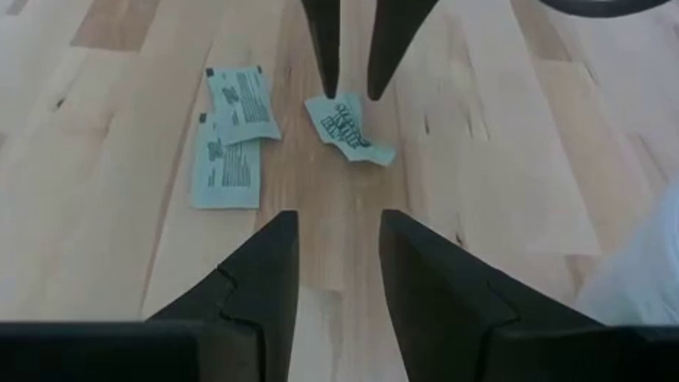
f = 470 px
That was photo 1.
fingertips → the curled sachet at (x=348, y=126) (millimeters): 166
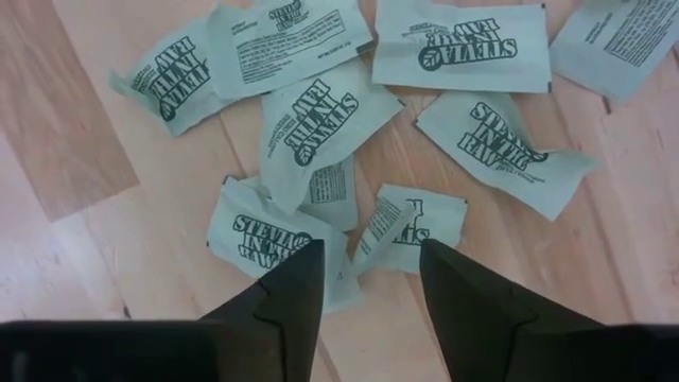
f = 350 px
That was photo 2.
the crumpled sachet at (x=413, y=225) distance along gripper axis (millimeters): 27
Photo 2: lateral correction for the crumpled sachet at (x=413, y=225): right
